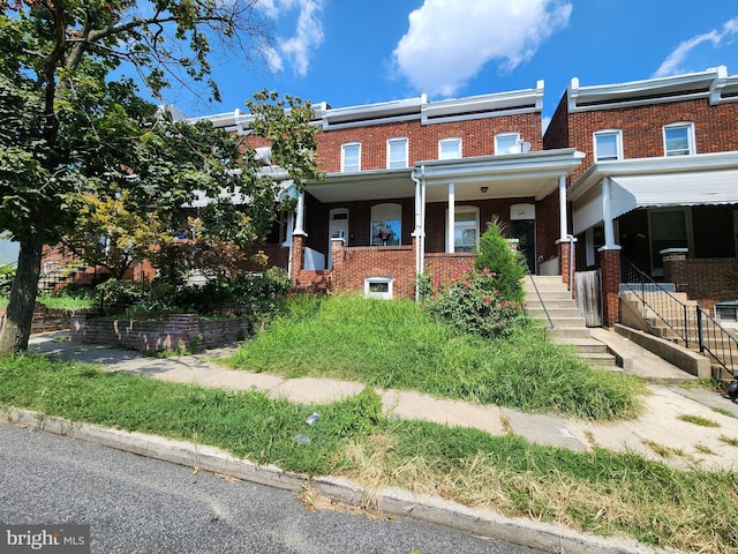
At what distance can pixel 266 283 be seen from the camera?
31.6 feet

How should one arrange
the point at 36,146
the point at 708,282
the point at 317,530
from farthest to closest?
1. the point at 708,282
2. the point at 36,146
3. the point at 317,530

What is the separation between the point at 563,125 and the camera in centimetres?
1216

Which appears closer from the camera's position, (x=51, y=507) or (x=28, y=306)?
(x=51, y=507)

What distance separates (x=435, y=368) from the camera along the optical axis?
5023 mm

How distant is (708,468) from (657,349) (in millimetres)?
4739

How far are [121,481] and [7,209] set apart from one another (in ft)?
14.3

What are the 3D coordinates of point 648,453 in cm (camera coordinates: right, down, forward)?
(264, 166, 310)

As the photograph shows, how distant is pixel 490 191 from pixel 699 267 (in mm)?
5810

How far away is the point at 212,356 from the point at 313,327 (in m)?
2.11

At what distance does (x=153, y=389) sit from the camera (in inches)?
165

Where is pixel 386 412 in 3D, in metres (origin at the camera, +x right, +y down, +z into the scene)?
(0.20, 1.50, 3.64)

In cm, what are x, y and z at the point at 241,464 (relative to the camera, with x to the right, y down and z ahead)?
(-107, 158, 277)

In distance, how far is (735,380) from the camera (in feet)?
16.3

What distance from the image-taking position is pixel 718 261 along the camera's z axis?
8555mm

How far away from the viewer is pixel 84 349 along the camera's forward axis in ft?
23.4

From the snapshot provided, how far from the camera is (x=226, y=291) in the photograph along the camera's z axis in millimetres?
9297

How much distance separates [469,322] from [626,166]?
641 cm

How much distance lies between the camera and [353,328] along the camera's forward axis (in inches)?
267

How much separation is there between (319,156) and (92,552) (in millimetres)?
13858

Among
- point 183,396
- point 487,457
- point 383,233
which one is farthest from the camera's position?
point 383,233

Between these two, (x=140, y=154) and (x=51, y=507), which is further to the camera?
(x=140, y=154)

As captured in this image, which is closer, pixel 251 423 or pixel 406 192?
pixel 251 423
